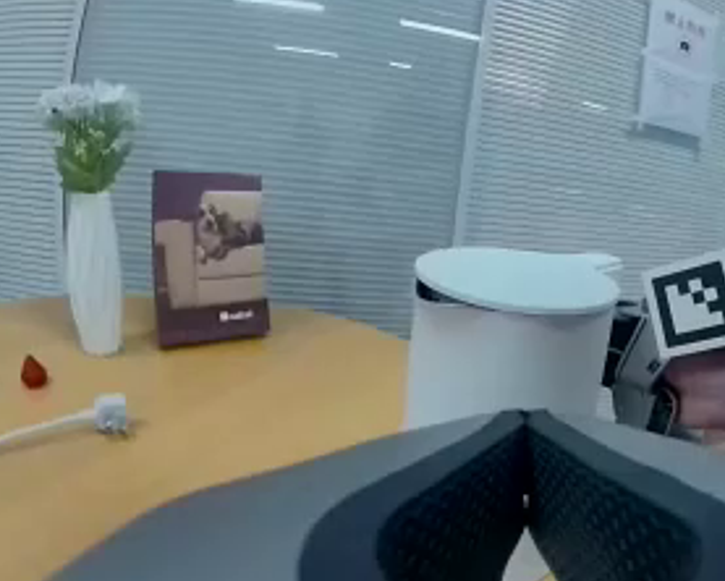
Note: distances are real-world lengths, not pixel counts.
### How distant is the point at <475, 493> from the point at <352, 286>?
About 1036 mm

### Please tell me the depth of the point at <352, 286> as seen from the camera.
About 1115 mm

### how far behind the point at <346, 464>, depth-wise, is the point at <341, 37>?
About 819 mm

### distance camera the point at <475, 493>
About 82 mm

### Check whether the distance from the camera to the point at <587, 184> is below 500 mm. True or false?
False

### Can you tell how far the point at <558, 71> is from the camera?
About 894 mm

